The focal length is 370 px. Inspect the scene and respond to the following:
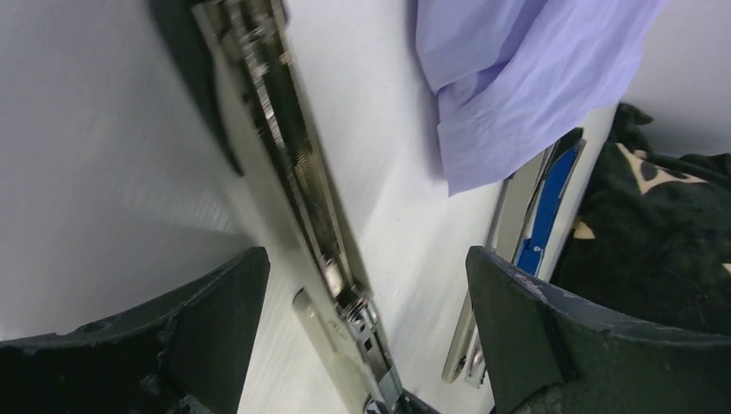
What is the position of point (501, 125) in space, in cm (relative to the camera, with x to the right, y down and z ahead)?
(6.0, -3.8, 17.3)

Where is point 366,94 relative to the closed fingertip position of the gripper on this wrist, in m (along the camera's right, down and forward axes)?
(0.000, -0.070, 0.020)

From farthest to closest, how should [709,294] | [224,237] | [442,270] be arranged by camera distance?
1. [709,294]
2. [442,270]
3. [224,237]

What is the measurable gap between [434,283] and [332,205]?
0.599 feet

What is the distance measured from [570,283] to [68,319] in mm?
711

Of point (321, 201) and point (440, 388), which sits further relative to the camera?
point (440, 388)

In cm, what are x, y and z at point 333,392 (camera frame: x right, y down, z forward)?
(-2.4, 11.4, 23.0)

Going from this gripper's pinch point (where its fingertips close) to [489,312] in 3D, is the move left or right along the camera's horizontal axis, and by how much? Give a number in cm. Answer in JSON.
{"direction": "right", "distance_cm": 4.0}

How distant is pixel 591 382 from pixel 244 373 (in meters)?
0.100

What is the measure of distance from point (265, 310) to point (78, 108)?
0.339ft

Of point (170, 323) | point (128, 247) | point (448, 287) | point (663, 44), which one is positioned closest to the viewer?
point (170, 323)

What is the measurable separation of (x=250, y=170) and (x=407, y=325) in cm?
19.6

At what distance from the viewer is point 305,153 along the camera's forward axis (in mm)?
121

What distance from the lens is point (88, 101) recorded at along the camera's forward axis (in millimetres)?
93

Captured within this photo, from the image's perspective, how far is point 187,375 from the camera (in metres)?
0.083

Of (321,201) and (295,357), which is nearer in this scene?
(321,201)

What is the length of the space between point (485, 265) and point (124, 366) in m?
0.101

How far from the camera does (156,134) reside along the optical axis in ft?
0.353

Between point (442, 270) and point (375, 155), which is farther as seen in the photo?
point (442, 270)

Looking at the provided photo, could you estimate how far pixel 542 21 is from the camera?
0.496 feet

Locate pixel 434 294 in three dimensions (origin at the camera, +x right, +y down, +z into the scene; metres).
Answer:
(0.050, 0.070, 0.301)

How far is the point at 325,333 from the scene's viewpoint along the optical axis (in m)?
0.187

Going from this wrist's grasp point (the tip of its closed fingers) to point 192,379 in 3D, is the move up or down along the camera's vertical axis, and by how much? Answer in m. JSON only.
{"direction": "down", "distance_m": 0.021}

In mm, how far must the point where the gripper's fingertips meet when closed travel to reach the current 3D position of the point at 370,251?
63

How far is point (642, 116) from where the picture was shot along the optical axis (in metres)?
0.676

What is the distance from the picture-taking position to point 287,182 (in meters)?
0.122

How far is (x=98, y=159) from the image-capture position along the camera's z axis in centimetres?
9.9
